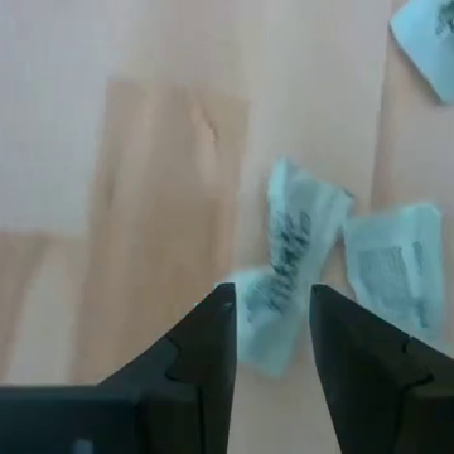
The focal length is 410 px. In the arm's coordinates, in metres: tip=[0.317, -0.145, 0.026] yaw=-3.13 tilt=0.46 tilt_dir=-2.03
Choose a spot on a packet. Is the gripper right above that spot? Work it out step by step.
Packet: pixel (284, 257)
Spot straight below the gripper: (260, 296)
Error right in the picture ~ 0.007 m
Error up in the picture ~ 0.012 m
Picture right, in the arm's axes = (cos(yaw), sin(yaw)) = (cos(-3.13), sin(-3.13)) = (-1.000, -0.012)
Picture up, in the arm's axes = (-sin(yaw), cos(yaw)) = (0.012, -1.000)
Move = error right * picture right + error up * picture up = 0.007 * (-1.000, -0.012) + 0.012 * (0.012, -1.000) = (-0.007, -0.012) m
Target = tip + move = (0.317, -0.145) + (-0.007, -0.012) = (0.310, -0.157) m
Length of the move = sqrt((-0.007)**2 + (-0.012)**2) = 0.014 m
Lined up (within 0.02 m)? 0.014 < 0.02, so yes
